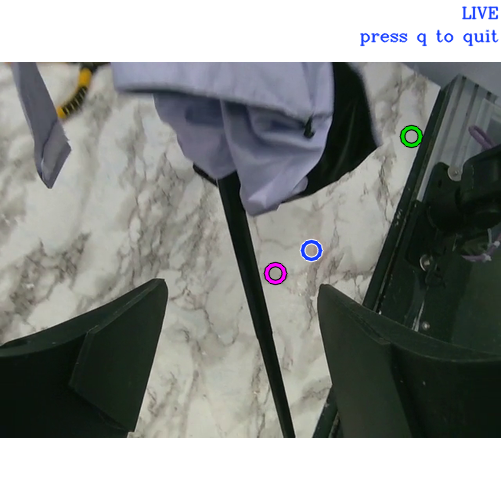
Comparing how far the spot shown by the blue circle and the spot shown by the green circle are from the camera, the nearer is the spot shown by the blue circle.
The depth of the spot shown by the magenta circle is 17.0 inches.
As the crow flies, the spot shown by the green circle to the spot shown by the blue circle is 11.7 inches.
